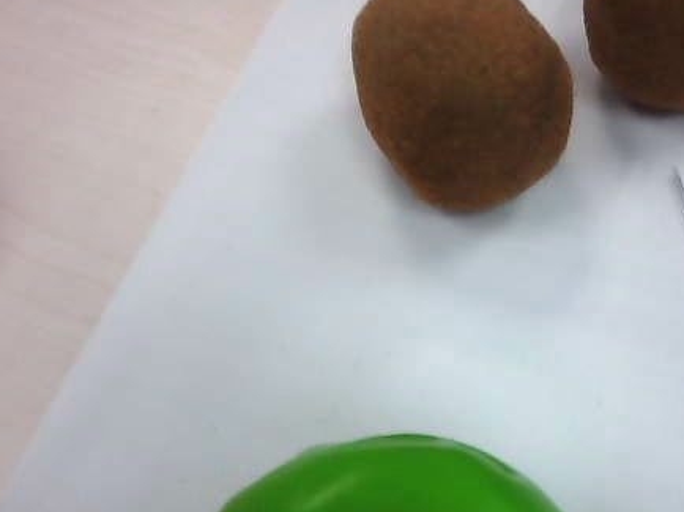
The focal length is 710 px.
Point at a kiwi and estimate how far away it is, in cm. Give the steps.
Position in the image: (462, 77)
Endpoints: (376, 143), (540, 26)
Size in the image = √((540 − 376)² + (143 − 26)²) = 201 px
Actual size ≈ 5.5 cm
Depth = focal length × actual size ÷ size in the image = 710 × 5.5 ÷ 201 = 19.4 cm
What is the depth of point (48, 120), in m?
0.24
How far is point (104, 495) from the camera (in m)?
0.19
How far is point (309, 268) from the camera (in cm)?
21.7
